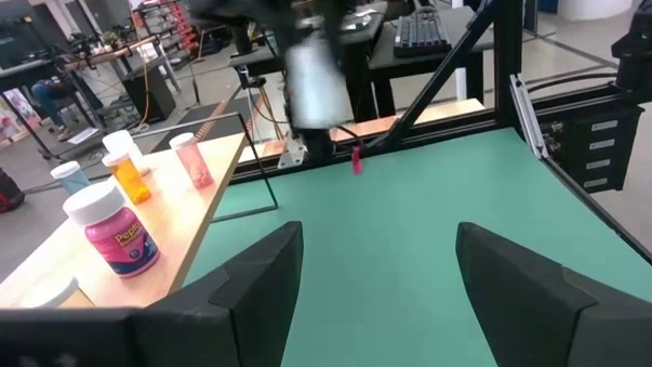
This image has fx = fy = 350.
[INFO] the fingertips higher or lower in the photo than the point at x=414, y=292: higher
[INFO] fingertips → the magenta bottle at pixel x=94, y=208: 26.0cm
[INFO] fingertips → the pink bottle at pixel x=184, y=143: 34.7cm
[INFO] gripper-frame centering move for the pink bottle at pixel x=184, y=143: left: 19.6cm; down: 4.4cm
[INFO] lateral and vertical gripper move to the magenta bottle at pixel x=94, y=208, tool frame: left: 20.7cm; down: 6.0cm
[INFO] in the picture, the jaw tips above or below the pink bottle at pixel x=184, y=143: below
